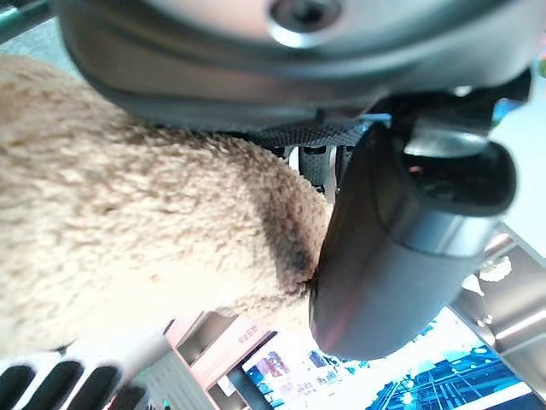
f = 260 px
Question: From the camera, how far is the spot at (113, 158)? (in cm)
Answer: 6.0 cm.

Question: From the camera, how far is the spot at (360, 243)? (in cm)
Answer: 6.3 cm.

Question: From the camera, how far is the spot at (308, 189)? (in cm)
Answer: 8.4 cm.

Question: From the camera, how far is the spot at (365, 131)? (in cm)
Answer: 6.2 cm.

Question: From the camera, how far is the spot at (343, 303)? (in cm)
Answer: 7.3 cm.

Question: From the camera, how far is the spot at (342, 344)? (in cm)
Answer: 7.8 cm.

